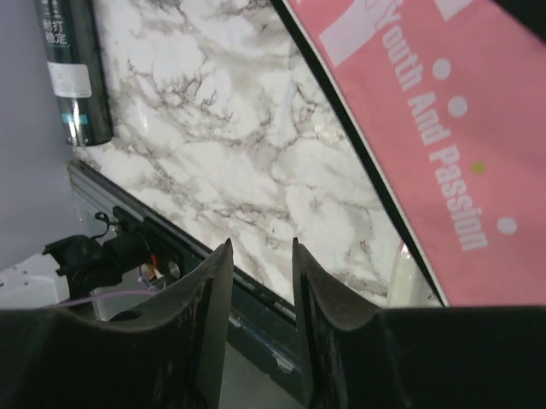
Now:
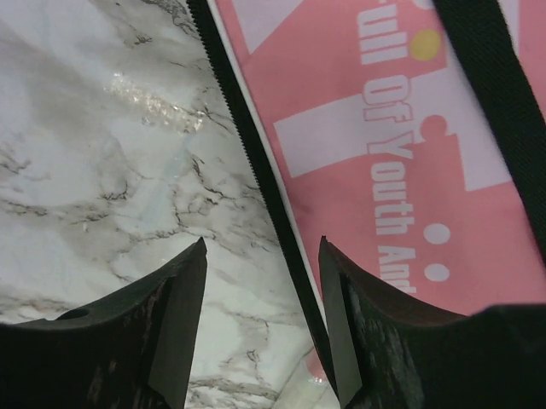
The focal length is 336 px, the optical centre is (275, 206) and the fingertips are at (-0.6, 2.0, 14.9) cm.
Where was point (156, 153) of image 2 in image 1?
[279, 88]
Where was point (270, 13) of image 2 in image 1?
out of view
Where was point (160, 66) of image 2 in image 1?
[273, 36]
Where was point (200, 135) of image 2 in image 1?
[297, 68]
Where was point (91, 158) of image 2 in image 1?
[254, 102]
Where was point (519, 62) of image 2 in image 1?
out of view
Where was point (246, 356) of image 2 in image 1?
[360, 247]
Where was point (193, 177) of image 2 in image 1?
[298, 97]
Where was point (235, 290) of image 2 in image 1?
[339, 179]
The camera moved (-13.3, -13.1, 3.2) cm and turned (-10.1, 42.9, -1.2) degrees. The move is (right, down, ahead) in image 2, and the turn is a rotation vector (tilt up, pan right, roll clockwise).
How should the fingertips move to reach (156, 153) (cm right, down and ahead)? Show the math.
Match in image 1: (279, 88)
Lens distortion: small
Corrected for the turn = (279, 88) rotated by (10.1, -42.9, 1.2) degrees = (-43, -50)
Disparity in y = -50 − 153 = -203 px
Pixels from centre = -50 − 206 = -256 px
Depth = (focal length × move down − pixels from centre × move ahead) ÷ disparity = (336 × (-13.1) − (-256) × 3.2) ÷ (-203) = (-4401.6 − (-819.2)) ÷ (-203) = -3582.4 ÷ (-203) = 17.6 cm
Right of the camera = (x − centre x) × depth ÷ focal length = (156 − 275) × 17.6 ÷ 336 = -6.2 cm
Down from the camera = (y − centre y) × depth ÷ focal length = (153 − 206) × 17.6 ÷ 336 = -2.8 cm
Offset = (right, down, depth) − fingertips = (-6.2, -2.8, 17.6) − (-0.6, 2.0, 14.9) = (-5.6, -4.8, 2.7) cm
Would closing now pinch that exact spot? no
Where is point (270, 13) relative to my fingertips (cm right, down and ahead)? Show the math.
Match in image 1: out of view, so can't triangulate
Estimated depth ≈ 13.2 cm
Right of the camera = (x − centre x) × depth ÷ focal length = (270 − 275) × 13.2 ÷ 336 = -0.2 cm
Down from the camera = (y − centre y) × depth ÷ focal length = (13 − 206) × 13.2 ÷ 336 = -7.6 cm
Offset = (right, down, depth) − fingertips = (-0.2, -7.6, 13.2) − (-0.6, 2.0, 14.9) = (0.4, -9.6, -1.7) cm
Would closing now pinch that exact spot? no
